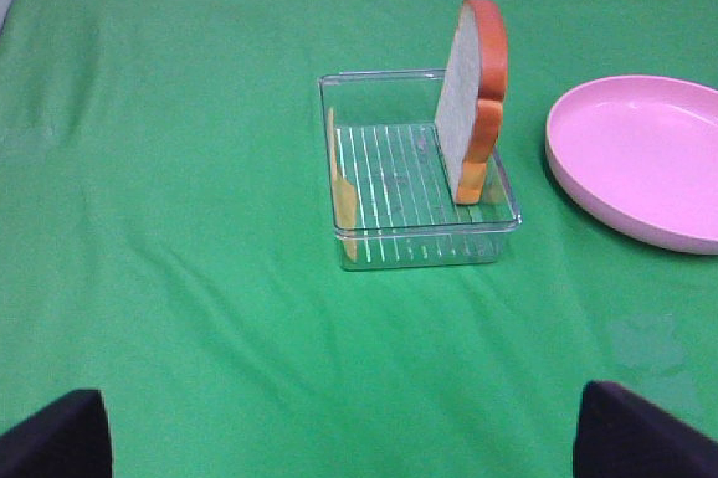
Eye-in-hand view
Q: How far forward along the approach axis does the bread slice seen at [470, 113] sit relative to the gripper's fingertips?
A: 36 cm
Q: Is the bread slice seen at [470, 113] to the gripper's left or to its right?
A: right
